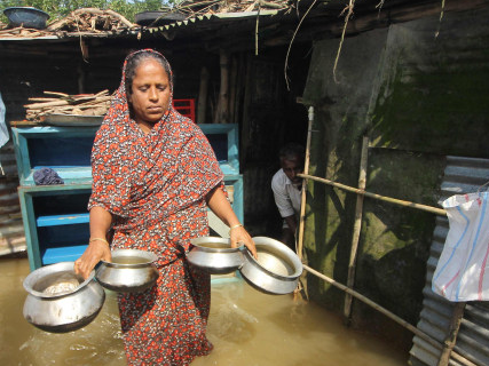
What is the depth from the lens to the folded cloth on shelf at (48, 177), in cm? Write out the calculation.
Opposite edges: (33, 180), (62, 178)
True span across the view ~ 31.8 cm
Apparent span = sqrt((62 - 33)**2 + (180 - 178)**2) = 29 px
Focal length ~ 380 px
Depth = focal length * true span / apparent span = 380 * 31.8 / 29 = 416.7 cm
